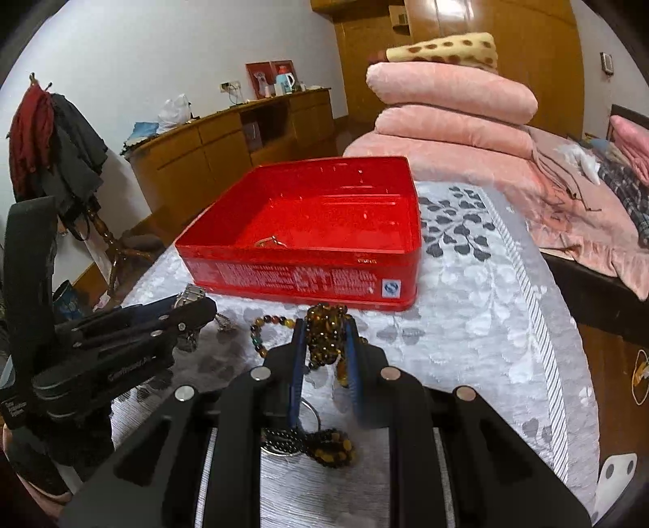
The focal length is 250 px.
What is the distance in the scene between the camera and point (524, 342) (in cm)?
15.8

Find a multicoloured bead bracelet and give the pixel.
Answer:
(268, 325)

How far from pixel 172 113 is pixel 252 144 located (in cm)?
73.1

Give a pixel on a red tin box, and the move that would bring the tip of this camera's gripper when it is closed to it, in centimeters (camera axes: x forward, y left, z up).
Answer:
[300,280], offset (8.6, 2.2, 2.4)

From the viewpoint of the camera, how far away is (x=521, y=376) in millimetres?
138

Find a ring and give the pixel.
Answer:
(317, 417)

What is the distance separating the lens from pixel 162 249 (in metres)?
1.428

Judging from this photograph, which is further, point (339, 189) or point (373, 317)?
point (339, 189)

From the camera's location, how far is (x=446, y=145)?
732 millimetres

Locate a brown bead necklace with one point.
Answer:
(327, 331)

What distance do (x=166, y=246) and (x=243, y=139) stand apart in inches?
37.81

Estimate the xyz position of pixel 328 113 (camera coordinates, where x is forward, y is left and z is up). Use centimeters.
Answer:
(243.3, -3.8, 172.7)

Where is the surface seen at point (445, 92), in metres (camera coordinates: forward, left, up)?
(0.620, -0.409, 0.591)

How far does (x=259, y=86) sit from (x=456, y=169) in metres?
2.382

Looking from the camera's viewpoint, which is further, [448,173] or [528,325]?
[448,173]

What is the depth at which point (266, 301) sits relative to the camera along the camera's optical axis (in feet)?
0.811

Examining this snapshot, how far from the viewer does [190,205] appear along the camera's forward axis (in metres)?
1.463

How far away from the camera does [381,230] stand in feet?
1.022

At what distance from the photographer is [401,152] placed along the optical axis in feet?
2.372

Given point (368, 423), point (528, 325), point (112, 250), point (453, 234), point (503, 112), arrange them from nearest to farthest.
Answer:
1. point (368, 423)
2. point (528, 325)
3. point (453, 234)
4. point (503, 112)
5. point (112, 250)

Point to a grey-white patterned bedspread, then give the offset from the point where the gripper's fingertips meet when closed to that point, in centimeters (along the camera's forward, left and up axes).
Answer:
[487,293], offset (7.8, -15.8, 1.1)

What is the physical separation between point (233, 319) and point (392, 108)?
3.085ft
